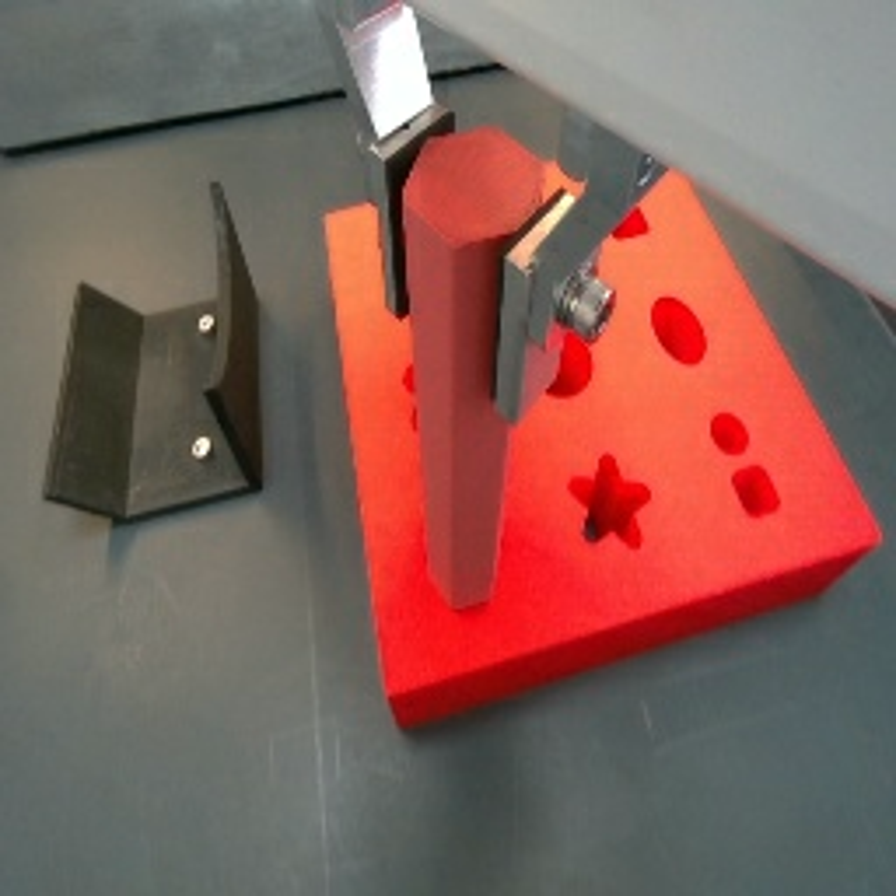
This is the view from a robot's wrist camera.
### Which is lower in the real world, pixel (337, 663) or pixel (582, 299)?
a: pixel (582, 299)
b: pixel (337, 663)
b

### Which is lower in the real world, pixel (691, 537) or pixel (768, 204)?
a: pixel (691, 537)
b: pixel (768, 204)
a

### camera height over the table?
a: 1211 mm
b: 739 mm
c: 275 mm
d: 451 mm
c

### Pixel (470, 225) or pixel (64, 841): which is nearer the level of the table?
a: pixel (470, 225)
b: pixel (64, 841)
b

